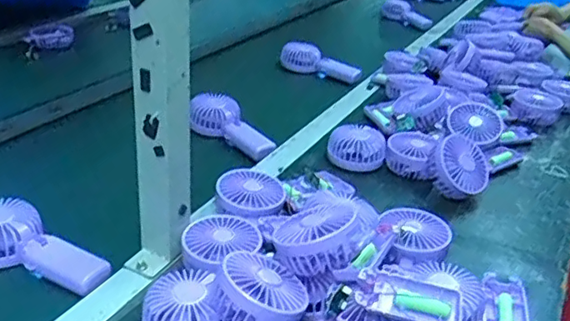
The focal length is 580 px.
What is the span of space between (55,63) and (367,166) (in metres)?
0.901

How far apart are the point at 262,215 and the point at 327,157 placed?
9.00 inches

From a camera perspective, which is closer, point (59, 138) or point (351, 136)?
point (59, 138)

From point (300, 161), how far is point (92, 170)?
0.996 ft

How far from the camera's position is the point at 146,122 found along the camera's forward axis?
23.24 inches

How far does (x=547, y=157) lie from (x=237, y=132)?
1.764ft

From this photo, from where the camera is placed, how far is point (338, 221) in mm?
574

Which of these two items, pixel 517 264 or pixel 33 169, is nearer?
pixel 517 264

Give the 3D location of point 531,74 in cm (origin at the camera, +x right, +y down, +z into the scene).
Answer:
(53.7, -18.7, 126.7)

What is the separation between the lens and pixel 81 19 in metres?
1.482

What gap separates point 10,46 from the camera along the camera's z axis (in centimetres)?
138.3

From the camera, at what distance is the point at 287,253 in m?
0.568

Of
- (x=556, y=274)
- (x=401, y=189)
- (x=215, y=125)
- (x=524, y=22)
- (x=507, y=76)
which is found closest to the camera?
(x=556, y=274)

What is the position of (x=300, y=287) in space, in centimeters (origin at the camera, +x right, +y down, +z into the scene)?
(1.5, 12.3, 56.4)

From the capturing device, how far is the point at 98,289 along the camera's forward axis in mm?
611

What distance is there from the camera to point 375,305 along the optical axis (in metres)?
0.521

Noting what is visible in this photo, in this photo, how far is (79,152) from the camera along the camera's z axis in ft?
2.606

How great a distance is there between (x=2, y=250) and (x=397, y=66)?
0.875 meters

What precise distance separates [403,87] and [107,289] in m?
0.701

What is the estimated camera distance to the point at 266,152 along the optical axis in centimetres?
93.6

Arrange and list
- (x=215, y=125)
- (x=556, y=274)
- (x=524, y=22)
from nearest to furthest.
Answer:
(x=556, y=274), (x=215, y=125), (x=524, y=22)

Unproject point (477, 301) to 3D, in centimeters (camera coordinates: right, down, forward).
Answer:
(20.0, 14.6, 60.1)

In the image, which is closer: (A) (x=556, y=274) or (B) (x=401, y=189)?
(A) (x=556, y=274)
